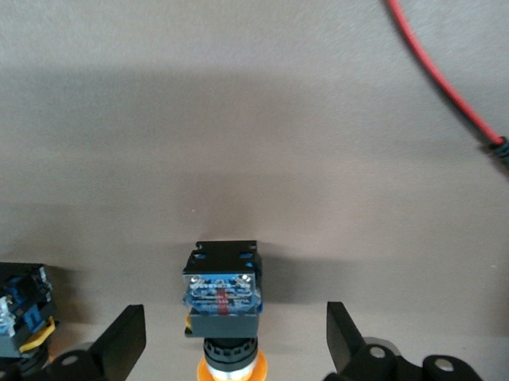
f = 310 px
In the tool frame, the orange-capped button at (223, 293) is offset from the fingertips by 0 centimetres left, 2 centimetres up and 2 centimetres back.
